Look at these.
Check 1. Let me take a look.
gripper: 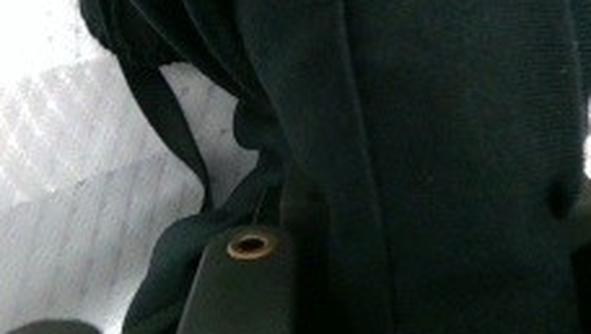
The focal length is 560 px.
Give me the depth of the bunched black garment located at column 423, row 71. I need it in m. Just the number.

0.063

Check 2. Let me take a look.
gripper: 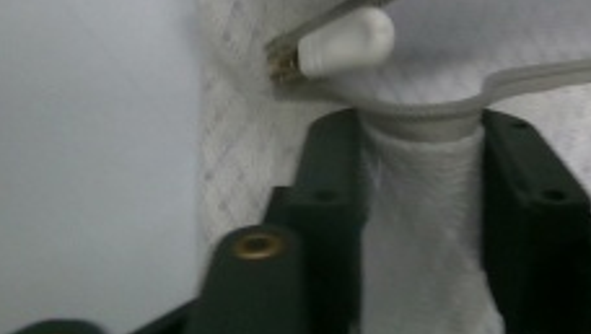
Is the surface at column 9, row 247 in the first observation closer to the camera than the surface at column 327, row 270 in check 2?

no

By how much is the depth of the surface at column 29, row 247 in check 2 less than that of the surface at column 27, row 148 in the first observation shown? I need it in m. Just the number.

0.027

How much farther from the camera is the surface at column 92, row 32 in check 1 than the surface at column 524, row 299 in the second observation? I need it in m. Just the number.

0.079

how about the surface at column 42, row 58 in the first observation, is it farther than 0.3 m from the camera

no

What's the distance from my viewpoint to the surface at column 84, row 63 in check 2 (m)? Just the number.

0.127

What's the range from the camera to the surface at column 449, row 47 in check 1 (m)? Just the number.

0.062

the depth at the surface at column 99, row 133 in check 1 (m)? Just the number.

0.154

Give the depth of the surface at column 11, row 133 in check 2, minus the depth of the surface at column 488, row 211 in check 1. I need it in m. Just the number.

0.060

